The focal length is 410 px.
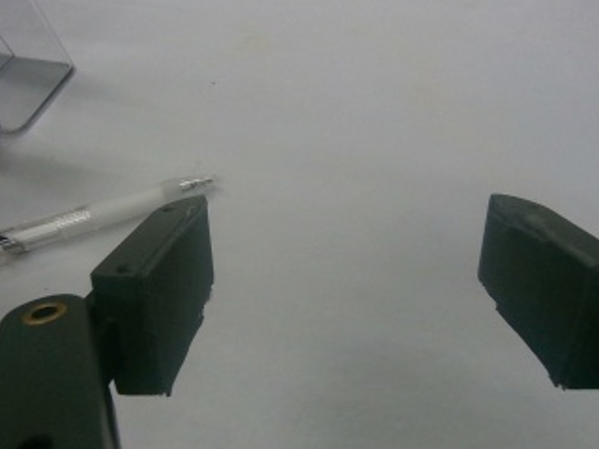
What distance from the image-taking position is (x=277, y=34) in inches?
9.90

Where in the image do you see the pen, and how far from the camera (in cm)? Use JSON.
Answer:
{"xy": [62, 231], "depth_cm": 18.2}

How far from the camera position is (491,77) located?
0.720 ft

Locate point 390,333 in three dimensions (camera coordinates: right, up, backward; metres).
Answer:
(0.034, -0.040, -0.149)

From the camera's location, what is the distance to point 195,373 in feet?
0.479

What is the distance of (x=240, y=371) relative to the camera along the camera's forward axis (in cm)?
14.6

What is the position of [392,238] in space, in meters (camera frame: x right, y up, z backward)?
(0.039, -0.006, -0.170)

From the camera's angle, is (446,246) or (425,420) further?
(446,246)

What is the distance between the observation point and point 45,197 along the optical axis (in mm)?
193

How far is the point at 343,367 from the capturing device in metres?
0.144

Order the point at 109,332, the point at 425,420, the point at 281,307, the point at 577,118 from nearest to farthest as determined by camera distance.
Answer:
1. the point at 109,332
2. the point at 425,420
3. the point at 281,307
4. the point at 577,118

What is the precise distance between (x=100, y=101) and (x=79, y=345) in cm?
20.2

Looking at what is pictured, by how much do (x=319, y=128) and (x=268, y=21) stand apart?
0.100m

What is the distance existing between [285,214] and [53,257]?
0.100m

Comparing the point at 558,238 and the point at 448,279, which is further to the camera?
the point at 448,279

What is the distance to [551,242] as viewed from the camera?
0.248 ft

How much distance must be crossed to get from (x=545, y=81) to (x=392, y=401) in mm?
190

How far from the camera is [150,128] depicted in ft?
0.702
